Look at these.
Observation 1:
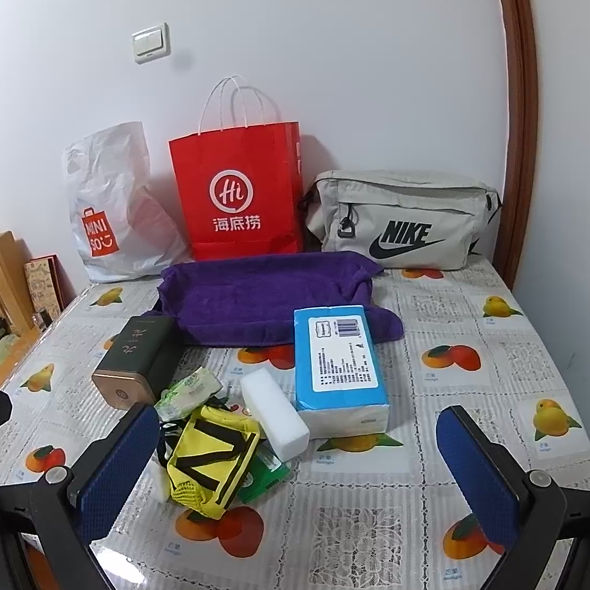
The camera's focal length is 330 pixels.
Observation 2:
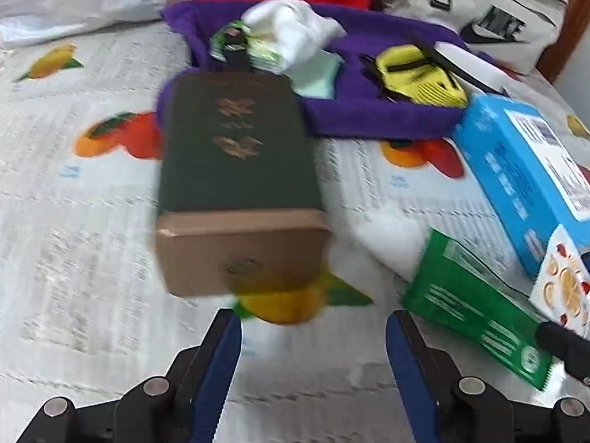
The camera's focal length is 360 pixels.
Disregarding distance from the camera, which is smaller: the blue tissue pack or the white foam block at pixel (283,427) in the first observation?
The white foam block
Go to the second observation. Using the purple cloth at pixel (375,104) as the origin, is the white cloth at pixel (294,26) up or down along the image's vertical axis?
Up
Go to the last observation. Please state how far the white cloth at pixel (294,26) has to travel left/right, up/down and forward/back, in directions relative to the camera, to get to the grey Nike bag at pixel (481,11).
Right 26cm; up 15cm; forward 16cm
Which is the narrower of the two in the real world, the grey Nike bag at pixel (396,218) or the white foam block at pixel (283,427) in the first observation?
The white foam block
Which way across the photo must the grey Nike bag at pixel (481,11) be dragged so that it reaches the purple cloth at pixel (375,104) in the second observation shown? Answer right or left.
Left
